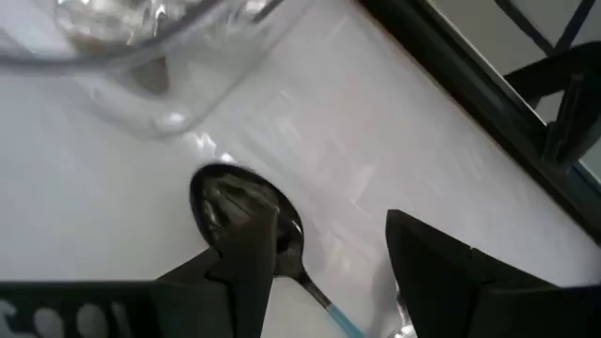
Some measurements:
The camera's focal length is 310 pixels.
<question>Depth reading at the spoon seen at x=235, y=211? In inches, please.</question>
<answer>Around 6.0 inches.</answer>
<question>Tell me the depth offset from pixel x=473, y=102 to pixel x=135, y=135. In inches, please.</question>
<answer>Around -2.1 inches.</answer>
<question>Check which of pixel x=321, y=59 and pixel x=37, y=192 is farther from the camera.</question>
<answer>Pixel x=321, y=59.</answer>
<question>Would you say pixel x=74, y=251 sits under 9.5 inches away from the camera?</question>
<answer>Yes.</answer>
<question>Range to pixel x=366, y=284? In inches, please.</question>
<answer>Around 6.7 inches.</answer>
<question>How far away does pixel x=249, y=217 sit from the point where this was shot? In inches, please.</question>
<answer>Around 6.0 inches.</answer>
